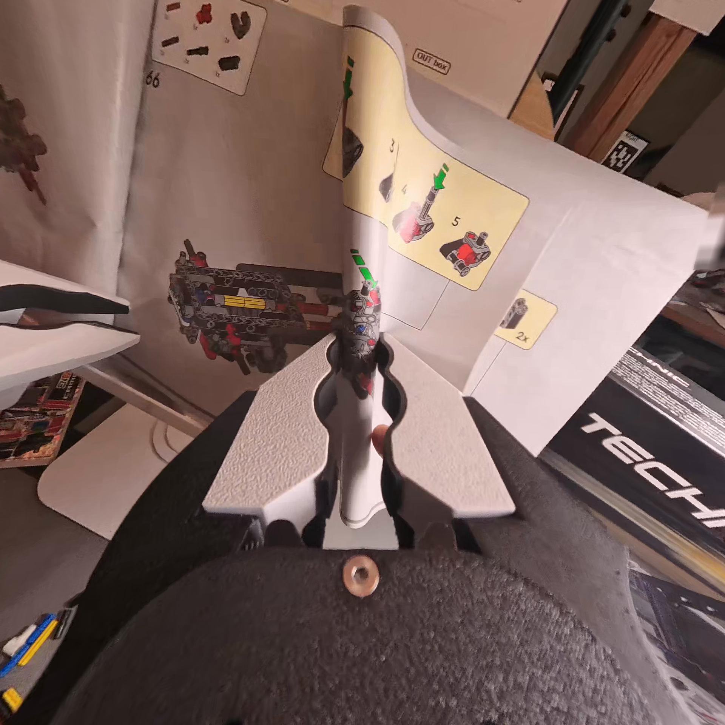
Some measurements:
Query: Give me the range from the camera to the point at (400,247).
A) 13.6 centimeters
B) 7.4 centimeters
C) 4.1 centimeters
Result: A
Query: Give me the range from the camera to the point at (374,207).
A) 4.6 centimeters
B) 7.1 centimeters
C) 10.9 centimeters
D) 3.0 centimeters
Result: C
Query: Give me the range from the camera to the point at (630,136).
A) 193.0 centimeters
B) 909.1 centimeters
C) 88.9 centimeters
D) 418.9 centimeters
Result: A
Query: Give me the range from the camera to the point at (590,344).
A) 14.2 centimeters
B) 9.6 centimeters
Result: A
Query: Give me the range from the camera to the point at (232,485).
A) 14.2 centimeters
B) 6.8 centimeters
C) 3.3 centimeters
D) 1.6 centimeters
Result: B
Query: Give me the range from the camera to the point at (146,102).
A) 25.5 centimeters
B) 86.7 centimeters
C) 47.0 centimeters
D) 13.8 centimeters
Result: D
